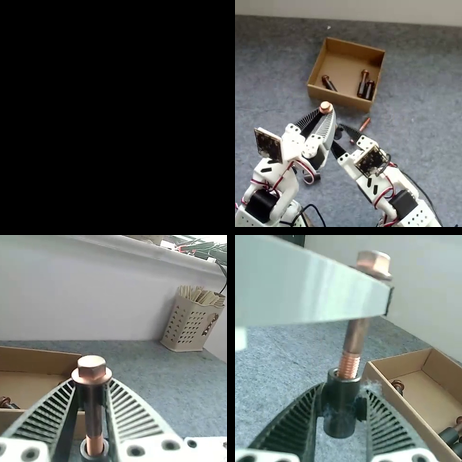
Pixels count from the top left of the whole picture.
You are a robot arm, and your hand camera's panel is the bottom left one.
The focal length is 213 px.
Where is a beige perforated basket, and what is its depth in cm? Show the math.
Pixel: (193, 318)
Opposite edges: (183, 350), (199, 303)
Apparent size = √((199 - 183)² + (350 - 303)²) = 50 px
Real size ≈ 15.3 cm
Distance = focal length · real size / apparent size = 213 · 15.3 / 50 = 65.2 cm
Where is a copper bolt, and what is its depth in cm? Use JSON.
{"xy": [91, 410], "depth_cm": 12.5}
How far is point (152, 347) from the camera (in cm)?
64.7
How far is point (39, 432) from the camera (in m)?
0.09
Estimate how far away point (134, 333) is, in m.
0.64
